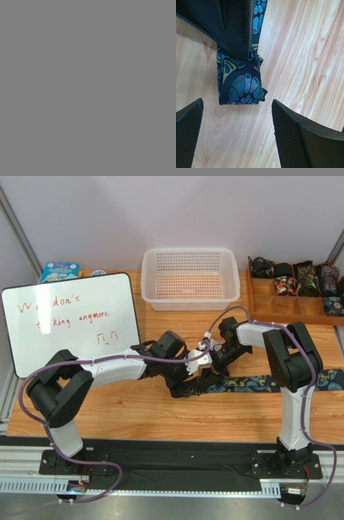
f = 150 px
Q1. Is the pointing axis of your fingers within 30 mm of the small roll at column 241, row 86? Yes or no?
A1. Yes

